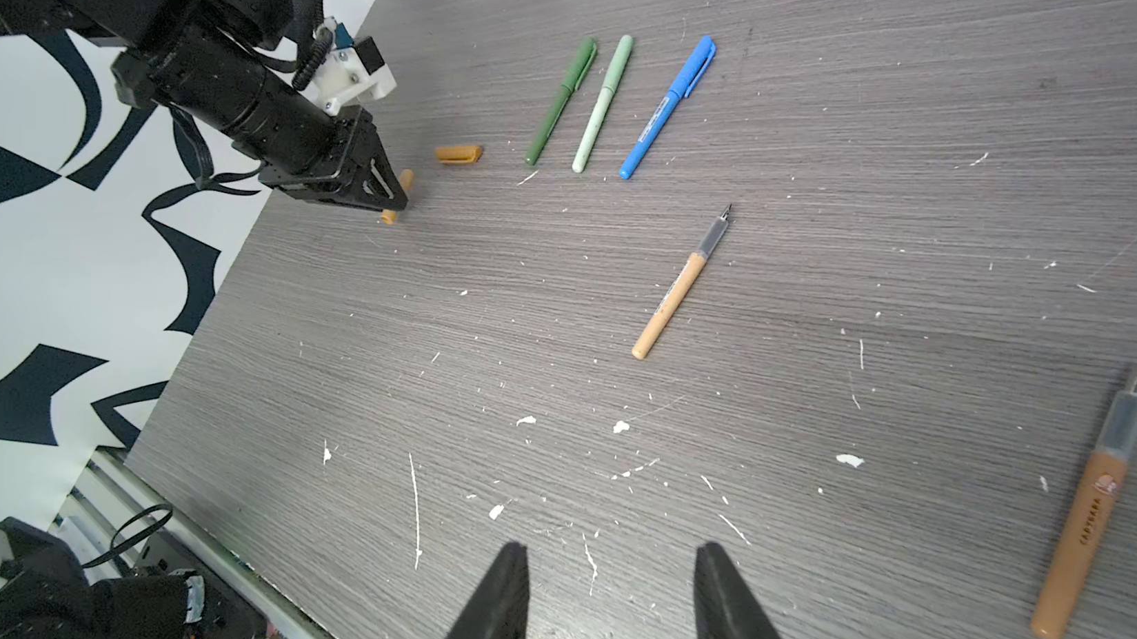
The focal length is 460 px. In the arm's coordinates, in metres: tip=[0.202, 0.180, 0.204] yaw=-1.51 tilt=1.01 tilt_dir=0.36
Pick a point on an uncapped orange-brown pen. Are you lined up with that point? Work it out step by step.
Uncapped orange-brown pen: at (1089, 520)
Going straight down, the gripper lands at: (763, 554)
Gap right in the image ≈ 0.140 m
Gap up in the image ≈ 0.012 m
Image right, in the arm's axes = (cos(yaw), sin(yaw)) = (cos(-1.51), sin(-1.51)) = (0.061, -0.998)
Image up, in the arm's axes = (-sin(yaw), cos(yaw)) = (0.998, 0.061)
Move = gap right × image right + gap up × image up = 0.140 × (0.061, -0.998) + 0.012 × (0.998, 0.061) = (0.021, -0.139) m
New position = tip + move = (0.202, 0.180) + (0.021, -0.139) = (0.223, 0.041) m
Length of the move = √(0.021² + (-0.139)²) = 0.141 m
Lined up (within 0.02 m)? 0.141 ≥ 0.02, so no
